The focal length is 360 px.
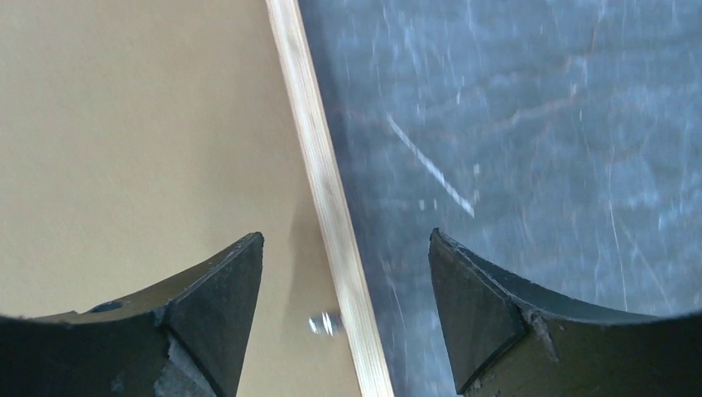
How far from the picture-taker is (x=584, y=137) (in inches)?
7.57

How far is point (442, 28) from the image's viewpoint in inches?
7.61

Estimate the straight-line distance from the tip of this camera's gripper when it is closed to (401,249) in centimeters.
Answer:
5.2

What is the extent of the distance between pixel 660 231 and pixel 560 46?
11.4 cm

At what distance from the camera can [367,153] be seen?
192mm

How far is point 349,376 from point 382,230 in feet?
0.258

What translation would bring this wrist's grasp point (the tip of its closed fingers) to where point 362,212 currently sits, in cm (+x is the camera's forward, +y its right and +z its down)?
(4.2, 0.9, -1.0)

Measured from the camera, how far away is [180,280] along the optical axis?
0.092m

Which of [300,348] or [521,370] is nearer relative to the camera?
[521,370]

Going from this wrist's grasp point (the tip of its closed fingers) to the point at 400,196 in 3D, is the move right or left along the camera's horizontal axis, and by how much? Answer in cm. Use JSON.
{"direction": "right", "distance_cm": 2.9}

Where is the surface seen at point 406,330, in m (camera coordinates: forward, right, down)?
(0.191, 0.031, 0.070)

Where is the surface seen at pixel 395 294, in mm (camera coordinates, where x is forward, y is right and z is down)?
(191, 25, 50)

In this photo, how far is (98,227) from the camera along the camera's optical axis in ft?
0.624

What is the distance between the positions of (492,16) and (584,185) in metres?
0.105

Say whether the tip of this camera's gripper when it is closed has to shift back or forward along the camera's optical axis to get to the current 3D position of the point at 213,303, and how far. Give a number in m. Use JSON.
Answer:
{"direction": "back", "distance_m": 0.056}

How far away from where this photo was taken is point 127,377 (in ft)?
0.197

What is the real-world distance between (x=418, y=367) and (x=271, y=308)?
84mm

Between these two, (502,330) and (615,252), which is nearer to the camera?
(502,330)

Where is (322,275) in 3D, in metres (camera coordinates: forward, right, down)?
(0.189, -0.014, 0.040)

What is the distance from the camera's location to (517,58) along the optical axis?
19.3 cm

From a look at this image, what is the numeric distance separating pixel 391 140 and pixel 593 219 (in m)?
0.118

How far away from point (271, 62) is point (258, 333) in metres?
0.145

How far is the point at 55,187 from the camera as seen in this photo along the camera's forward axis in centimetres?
19.1

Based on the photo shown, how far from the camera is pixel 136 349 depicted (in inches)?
2.38
